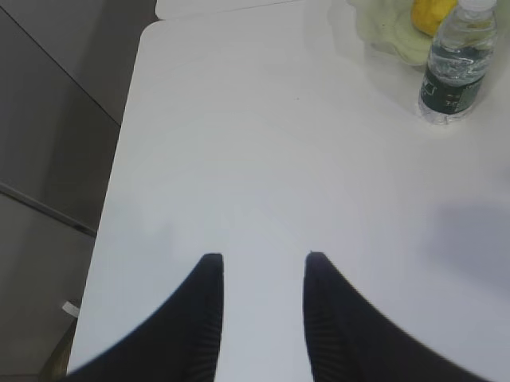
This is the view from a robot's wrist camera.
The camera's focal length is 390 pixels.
- What is the projected distance from the fingertips to the bottle at (460, 53) along the approach direction?
- 301 millimetres
- does the gripper need to shift left to line up with the bottle at (460, 53)
Return a boolean.
- false
- Give the up/down error between the gripper's forward axis and the bottle at (460, 53), measured in the wrist camera view.
- 48 millimetres up
